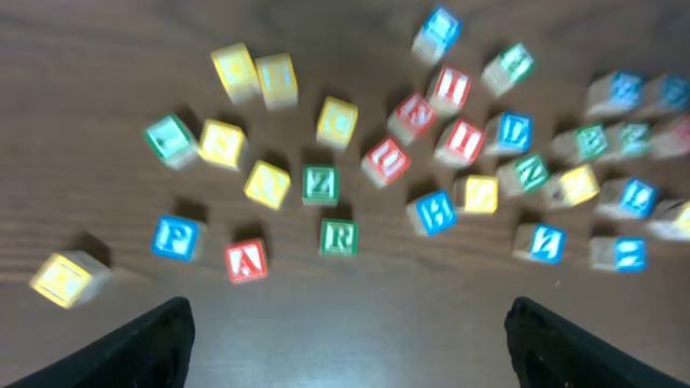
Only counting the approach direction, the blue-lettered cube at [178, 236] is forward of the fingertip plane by 16.4 centimetres.
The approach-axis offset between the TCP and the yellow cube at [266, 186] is 19.3 centimetres.
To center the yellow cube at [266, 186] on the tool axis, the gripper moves 6.6 centimetres left and 5.0 centimetres down.
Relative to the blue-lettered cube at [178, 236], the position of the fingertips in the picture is lower.
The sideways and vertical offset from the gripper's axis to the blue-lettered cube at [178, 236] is 13.4 centimetres left and 8.0 centimetres down.
